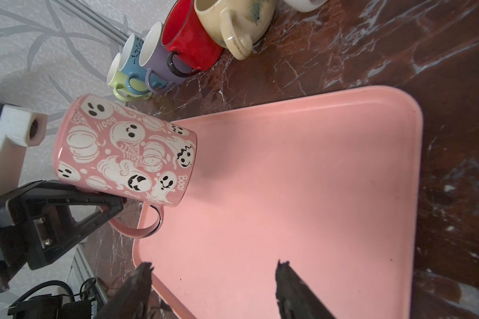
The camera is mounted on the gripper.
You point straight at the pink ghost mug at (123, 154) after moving 7.8 cm left and 1.7 cm up.
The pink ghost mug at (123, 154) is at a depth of 17.0 cm.
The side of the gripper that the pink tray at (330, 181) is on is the right.
